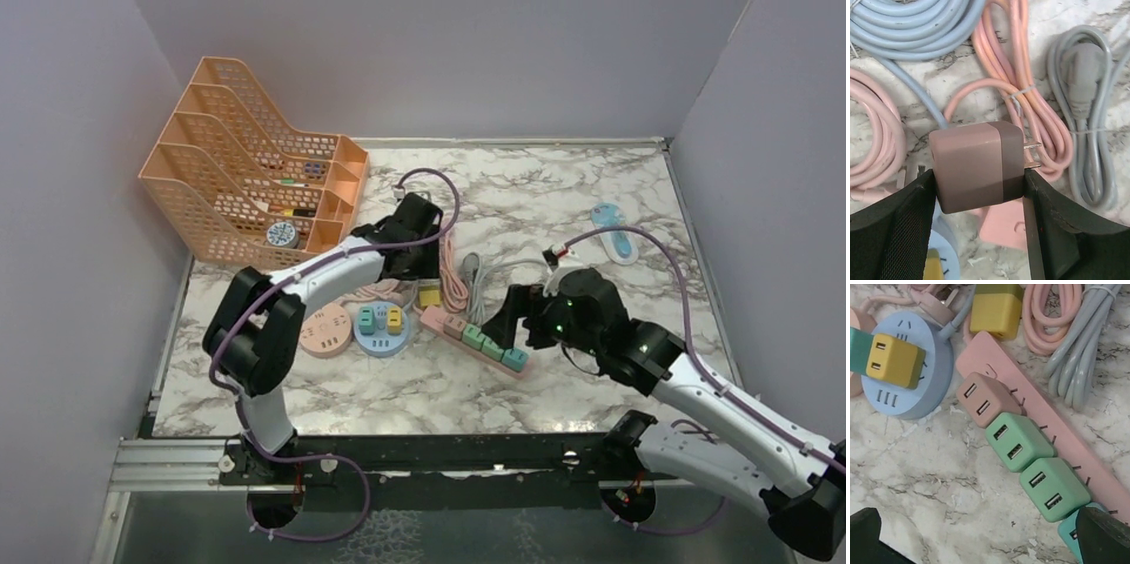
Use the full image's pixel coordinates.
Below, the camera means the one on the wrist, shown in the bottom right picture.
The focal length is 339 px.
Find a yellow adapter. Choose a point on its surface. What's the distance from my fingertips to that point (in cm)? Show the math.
Where the fingertips would meet: pixel (978, 514), depth ≈ 14.9 cm
Yellow adapter: pixel (995, 307), depth ≈ 29.3 cm
Forward = object depth − fingertip depth = 29.3 − 14.9 = 14.4 cm
Right of the fingertips ≈ 0.8 cm
Down from the fingertips ≈ -16.2 cm
Total distance = √(forward² + right² + down²) = √(14.4² + 0.8² + (-16.2)²) = 21.7 cm
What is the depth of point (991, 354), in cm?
29.4
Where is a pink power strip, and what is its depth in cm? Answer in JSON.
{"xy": [1121, 494], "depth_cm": 24.8}
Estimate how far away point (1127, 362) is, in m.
0.265
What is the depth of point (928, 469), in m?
0.367
